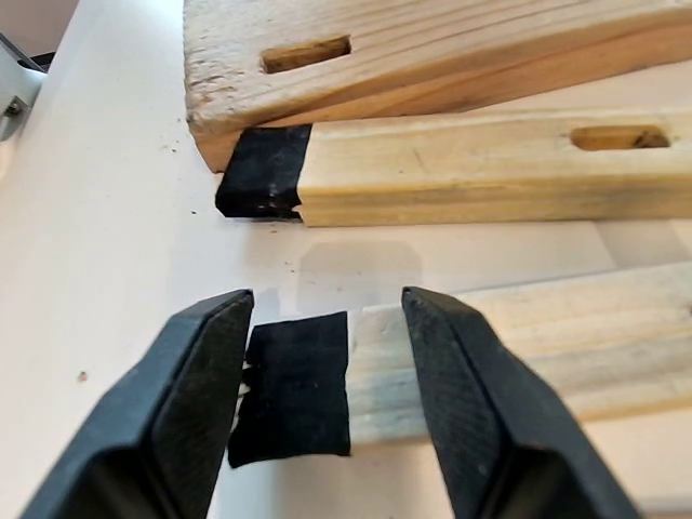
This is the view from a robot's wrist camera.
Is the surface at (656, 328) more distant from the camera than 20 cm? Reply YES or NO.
NO.
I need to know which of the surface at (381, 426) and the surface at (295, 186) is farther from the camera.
The surface at (295, 186) is further away.
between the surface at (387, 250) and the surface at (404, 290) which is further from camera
the surface at (387, 250)
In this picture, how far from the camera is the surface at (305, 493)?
Estimated at 8.9 cm.
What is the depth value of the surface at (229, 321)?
The depth is 8.2 cm.
